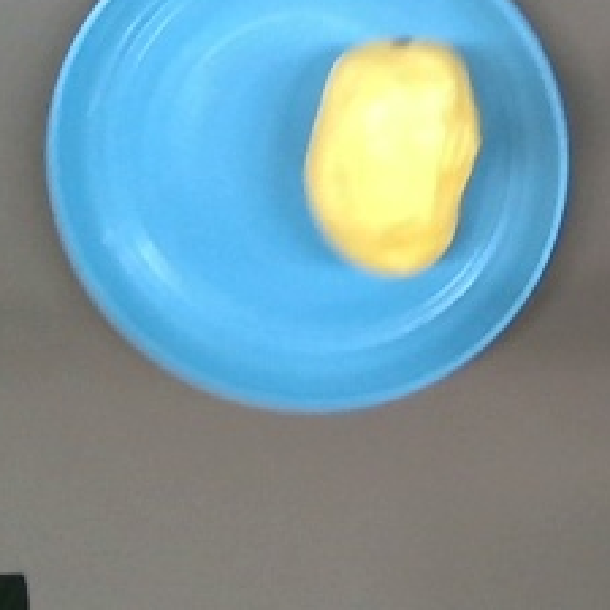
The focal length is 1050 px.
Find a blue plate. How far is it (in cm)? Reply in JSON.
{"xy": [201, 58], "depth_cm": 40.4}
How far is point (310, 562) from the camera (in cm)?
47.3
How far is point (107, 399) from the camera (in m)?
0.451
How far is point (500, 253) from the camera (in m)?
0.419
